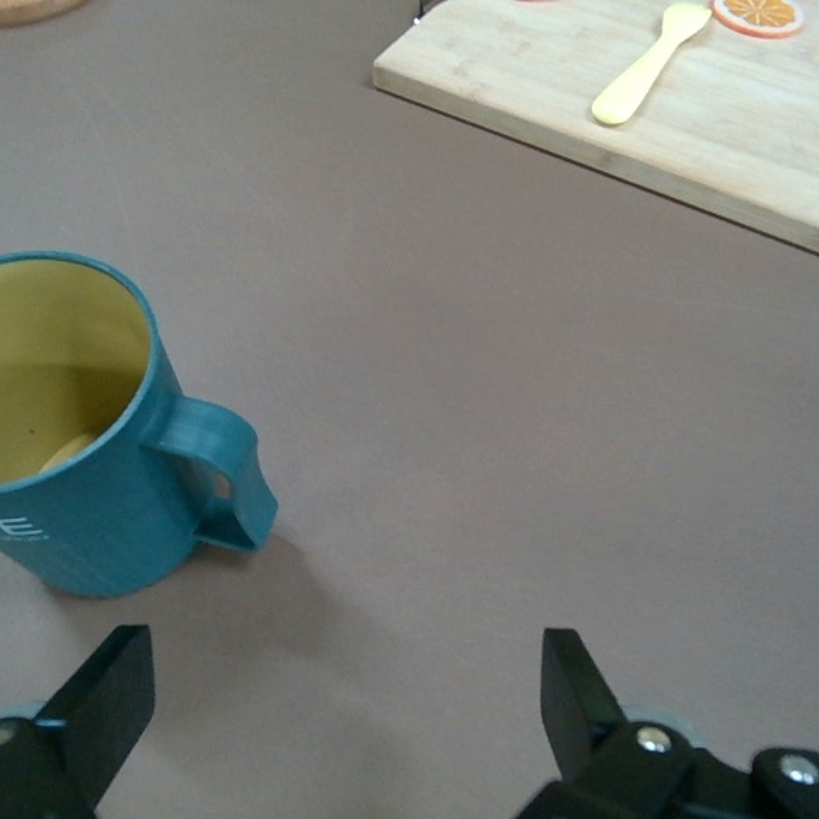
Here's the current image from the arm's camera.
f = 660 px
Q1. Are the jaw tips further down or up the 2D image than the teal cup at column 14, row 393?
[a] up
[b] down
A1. b

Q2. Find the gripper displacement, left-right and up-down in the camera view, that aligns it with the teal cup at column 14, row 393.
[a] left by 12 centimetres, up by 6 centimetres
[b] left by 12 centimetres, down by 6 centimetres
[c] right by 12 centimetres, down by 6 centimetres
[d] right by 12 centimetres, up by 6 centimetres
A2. a

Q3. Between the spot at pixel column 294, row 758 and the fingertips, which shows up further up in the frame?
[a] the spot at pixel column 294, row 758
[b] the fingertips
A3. b

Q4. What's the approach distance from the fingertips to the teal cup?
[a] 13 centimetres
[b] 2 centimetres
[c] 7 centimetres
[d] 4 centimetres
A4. c

